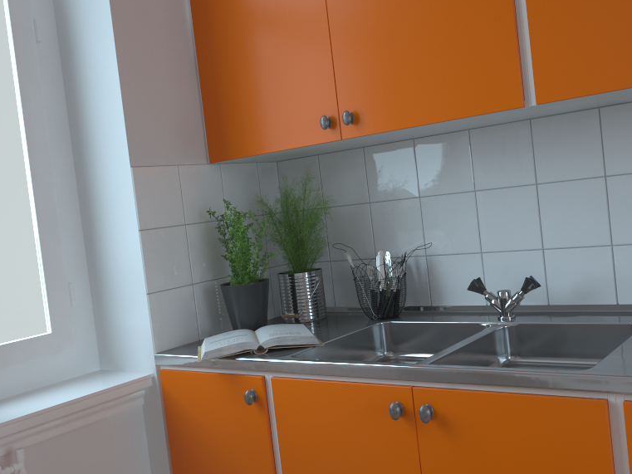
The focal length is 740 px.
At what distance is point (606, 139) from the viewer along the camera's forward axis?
1.99m

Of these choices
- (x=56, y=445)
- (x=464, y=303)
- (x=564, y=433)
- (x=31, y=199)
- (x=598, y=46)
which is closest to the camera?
(x=564, y=433)

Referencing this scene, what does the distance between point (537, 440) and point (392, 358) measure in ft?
2.57

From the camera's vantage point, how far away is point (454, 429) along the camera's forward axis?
159 centimetres

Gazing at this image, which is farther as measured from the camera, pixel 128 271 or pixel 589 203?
pixel 128 271

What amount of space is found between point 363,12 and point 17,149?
106 cm

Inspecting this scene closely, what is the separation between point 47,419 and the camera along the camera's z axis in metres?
1.88

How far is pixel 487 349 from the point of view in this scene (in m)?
1.94

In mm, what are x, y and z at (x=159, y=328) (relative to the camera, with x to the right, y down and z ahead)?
(-462, 270, 2162)

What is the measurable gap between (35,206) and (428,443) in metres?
1.30

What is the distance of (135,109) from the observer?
7.05 feet

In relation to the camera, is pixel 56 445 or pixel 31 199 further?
pixel 31 199

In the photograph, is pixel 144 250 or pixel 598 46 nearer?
pixel 598 46

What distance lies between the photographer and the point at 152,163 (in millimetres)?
2187

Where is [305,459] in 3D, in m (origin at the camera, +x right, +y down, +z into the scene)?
(-0.03, 0.56, 1.84)

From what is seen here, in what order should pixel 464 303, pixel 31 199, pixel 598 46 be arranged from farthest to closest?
pixel 464 303 → pixel 31 199 → pixel 598 46

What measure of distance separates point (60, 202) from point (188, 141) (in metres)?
0.44

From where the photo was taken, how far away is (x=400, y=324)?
7.28 feet

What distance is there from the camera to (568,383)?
1.43 m

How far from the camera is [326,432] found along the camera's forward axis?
179 cm

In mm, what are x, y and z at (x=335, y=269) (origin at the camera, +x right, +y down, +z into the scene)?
(66, 112, 2554)

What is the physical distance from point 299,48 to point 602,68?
840 mm

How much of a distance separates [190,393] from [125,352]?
0.29 metres
